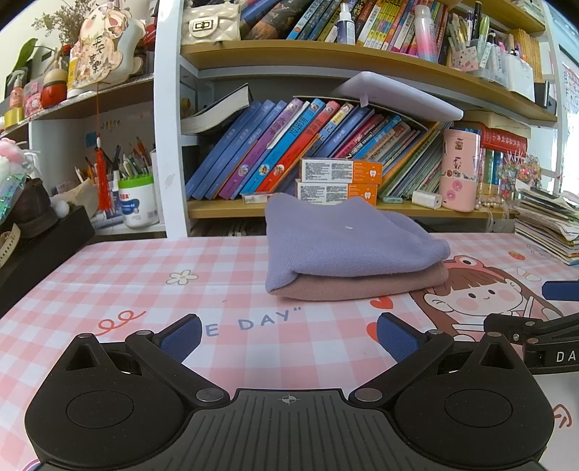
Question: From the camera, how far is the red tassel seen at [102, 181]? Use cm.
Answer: 40.6

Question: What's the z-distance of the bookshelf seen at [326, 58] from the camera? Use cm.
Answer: 39.8

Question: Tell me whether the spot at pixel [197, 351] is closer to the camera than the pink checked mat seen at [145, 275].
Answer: yes

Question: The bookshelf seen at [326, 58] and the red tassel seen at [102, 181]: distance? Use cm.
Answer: 47.0

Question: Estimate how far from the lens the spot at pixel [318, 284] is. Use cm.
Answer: 25.0

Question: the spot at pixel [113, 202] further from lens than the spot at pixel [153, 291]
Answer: yes

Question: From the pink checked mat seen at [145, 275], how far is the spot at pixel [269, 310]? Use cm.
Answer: 17.9

